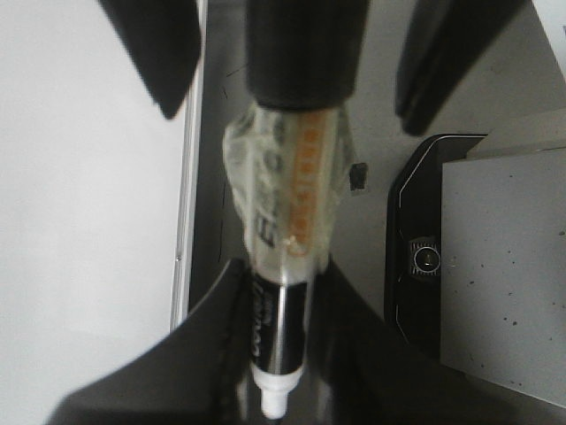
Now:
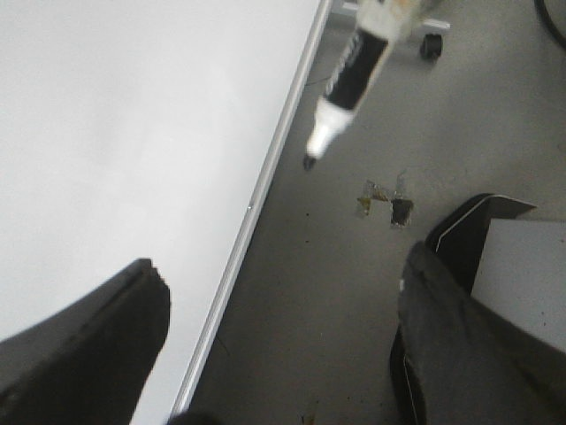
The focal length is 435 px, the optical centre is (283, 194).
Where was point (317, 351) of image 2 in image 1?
hidden
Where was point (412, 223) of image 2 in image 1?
[371, 184]
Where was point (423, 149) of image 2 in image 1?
[362, 107]
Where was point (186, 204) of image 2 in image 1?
[102, 284]
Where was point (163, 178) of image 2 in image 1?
[64, 270]
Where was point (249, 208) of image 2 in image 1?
[178, 260]
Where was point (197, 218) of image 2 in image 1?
[121, 292]
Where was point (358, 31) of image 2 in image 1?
moved
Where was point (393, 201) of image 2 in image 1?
[348, 168]
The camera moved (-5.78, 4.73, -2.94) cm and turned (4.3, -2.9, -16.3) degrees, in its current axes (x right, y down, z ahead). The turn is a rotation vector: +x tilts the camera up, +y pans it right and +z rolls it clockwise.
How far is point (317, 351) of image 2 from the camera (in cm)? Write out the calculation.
Same point in image 1: hidden, so can't triangulate
Depth ≈ 92.6 cm
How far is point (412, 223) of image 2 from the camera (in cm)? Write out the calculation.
Same point in image 1: (371, 184)
Lens distortion: small
Without the rotation = (371, 184) rotated by (-4.3, 2.9, 16.3) degrees = (389, 245)
Disparity in x = 389 − 412 = -23 px
Pixels from centre = 389 − 283 = 106 px
Depth = (focal length × move right − pixels from centre × move ahead) ÷ disparity = (435 × (-5.78) − 106 × (-2.94)) ÷ (-23) = (-2514.3 − (-311.64)) ÷ (-23) = -2202.66 ÷ (-23) = 95.8 cm
